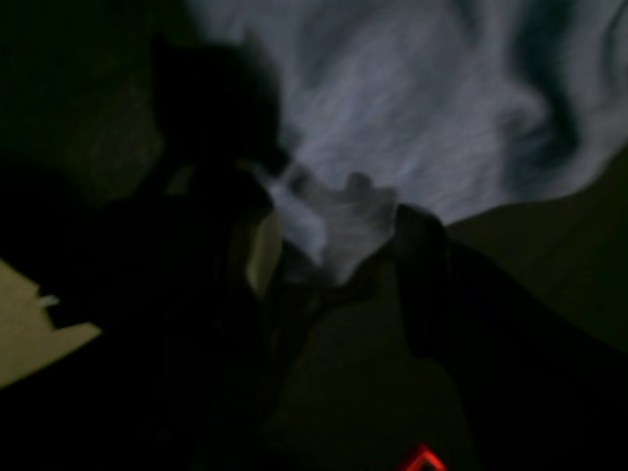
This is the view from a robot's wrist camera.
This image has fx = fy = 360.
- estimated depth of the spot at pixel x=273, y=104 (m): 0.148
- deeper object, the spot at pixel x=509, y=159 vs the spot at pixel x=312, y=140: spot at pixel x=509, y=159
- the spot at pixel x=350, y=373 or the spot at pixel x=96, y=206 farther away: spot at pixel x=350, y=373
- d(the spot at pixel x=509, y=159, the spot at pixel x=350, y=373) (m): 0.157
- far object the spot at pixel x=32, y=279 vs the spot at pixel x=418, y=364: spot at pixel x=418, y=364
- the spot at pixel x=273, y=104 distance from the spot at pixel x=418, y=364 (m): 0.181
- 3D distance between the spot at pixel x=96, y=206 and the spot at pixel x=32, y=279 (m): 0.035
